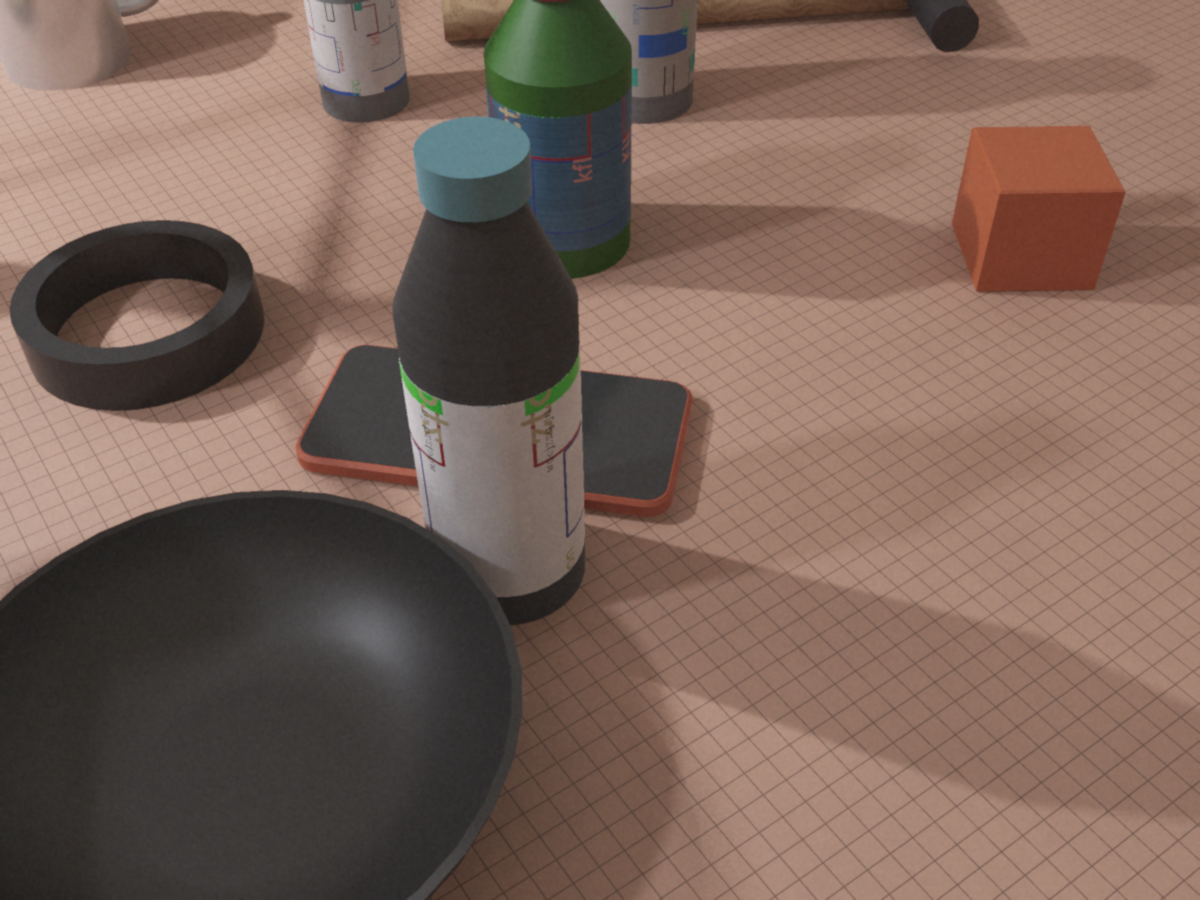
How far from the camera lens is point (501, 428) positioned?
0.37 meters

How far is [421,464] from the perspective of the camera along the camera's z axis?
1.287ft

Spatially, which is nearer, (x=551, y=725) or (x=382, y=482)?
(x=551, y=725)

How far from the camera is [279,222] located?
59.7 centimetres

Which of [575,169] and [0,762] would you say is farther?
[575,169]

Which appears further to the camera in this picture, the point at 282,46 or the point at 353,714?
the point at 282,46

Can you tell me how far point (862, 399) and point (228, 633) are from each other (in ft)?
0.83

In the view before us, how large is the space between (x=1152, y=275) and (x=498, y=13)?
0.37 metres

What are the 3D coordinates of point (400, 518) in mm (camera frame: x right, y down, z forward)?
(-63, 22, 407)

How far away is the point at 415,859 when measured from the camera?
35.2 cm

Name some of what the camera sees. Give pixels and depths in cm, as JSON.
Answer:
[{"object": "bottle", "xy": [493, 369], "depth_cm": 35.0}, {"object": "block", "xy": [1036, 208], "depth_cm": 52.4}]

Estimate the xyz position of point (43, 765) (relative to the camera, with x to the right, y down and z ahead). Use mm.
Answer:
(-163, 92, 378)

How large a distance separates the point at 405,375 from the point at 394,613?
0.08 metres

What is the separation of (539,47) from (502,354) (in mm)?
198

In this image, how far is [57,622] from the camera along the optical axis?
397 mm

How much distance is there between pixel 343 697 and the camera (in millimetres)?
403

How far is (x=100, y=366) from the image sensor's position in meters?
0.49

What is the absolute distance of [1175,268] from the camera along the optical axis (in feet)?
1.85
